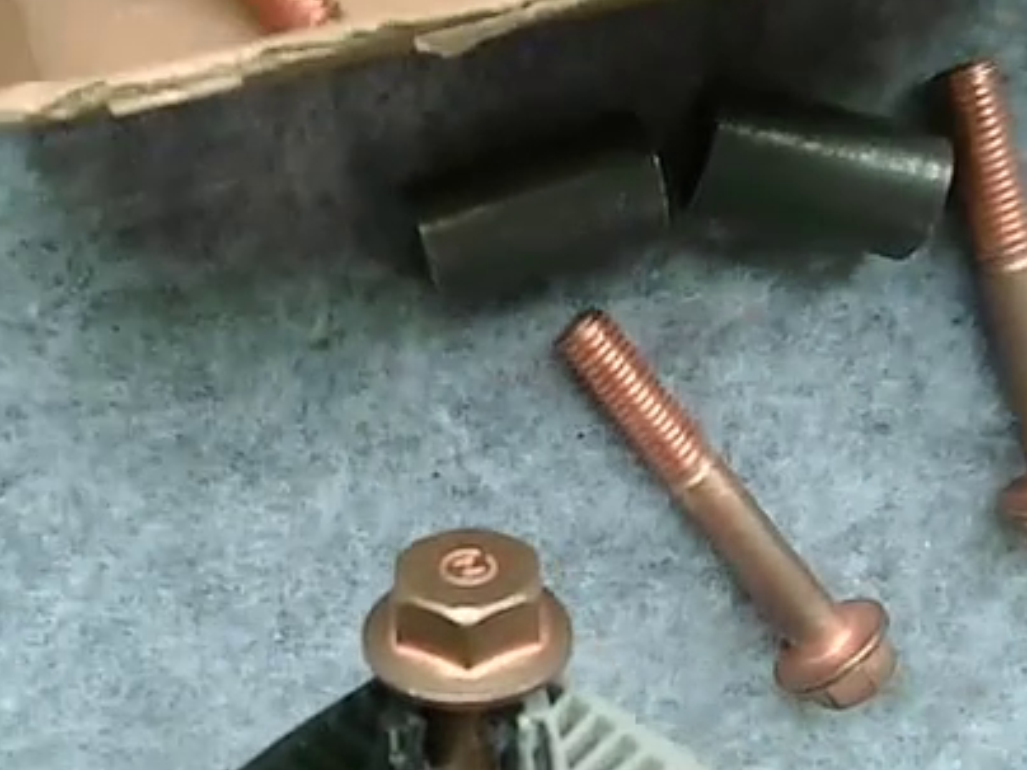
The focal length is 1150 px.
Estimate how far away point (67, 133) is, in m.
0.16
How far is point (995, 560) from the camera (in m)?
0.19
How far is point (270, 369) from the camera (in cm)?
17.4
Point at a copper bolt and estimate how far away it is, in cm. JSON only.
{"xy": [837, 656], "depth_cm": 17.9}
